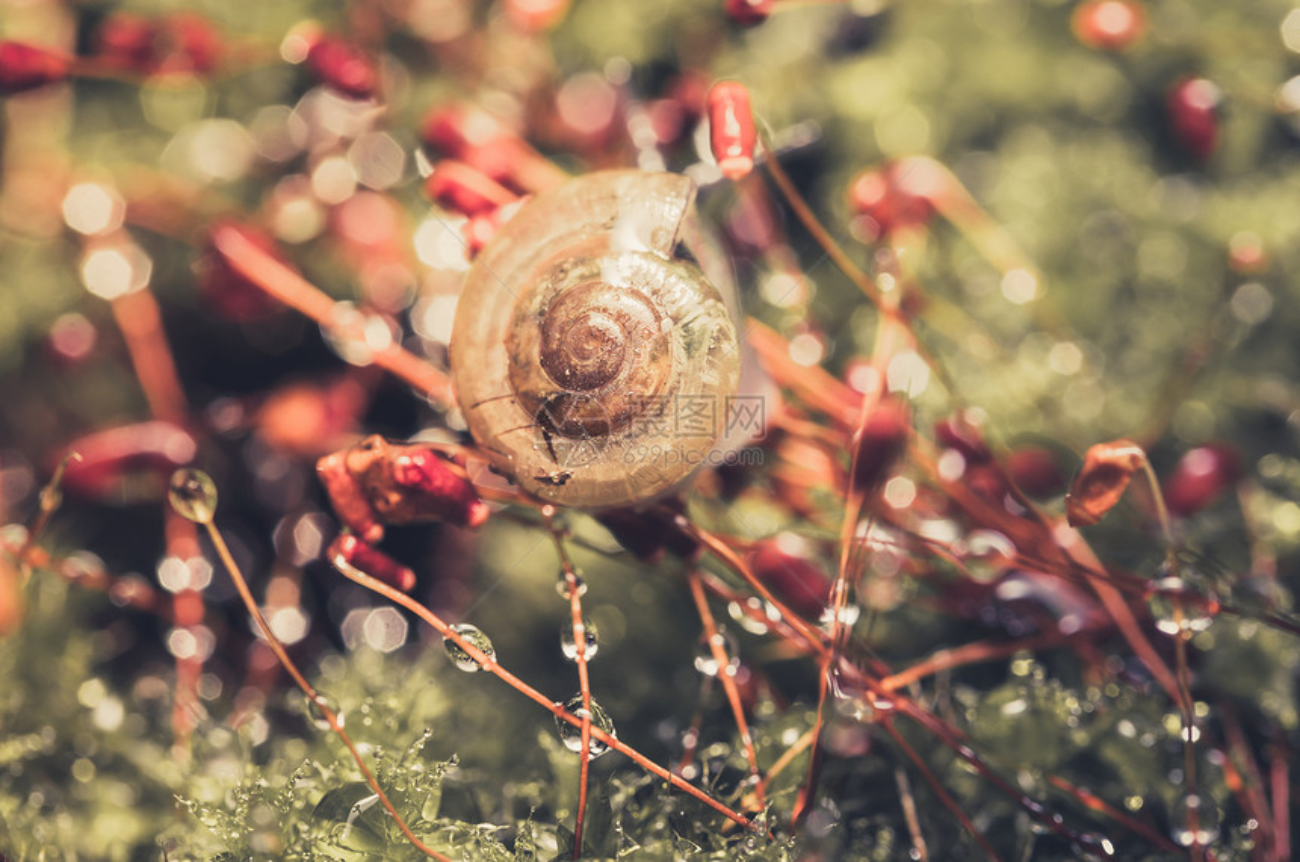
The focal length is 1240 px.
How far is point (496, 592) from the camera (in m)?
0.038
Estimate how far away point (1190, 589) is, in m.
0.030
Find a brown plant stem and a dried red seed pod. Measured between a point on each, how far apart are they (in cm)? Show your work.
Brown plant stem: pixel (540, 696), depth ≈ 2.8 cm
Dried red seed pod: pixel (396, 487), depth ≈ 2.8 cm
Difference in the image plane ≈ 0.6 cm
Depth difference = 2.8 − 2.8 = 0.0 cm
Straight-line distance = √(difference in the image plane² + depth difference²) = √(0.6² + 0.0²) = 0.6 cm
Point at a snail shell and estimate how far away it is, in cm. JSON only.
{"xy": [596, 344], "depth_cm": 2.5}
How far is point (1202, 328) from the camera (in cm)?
3.7
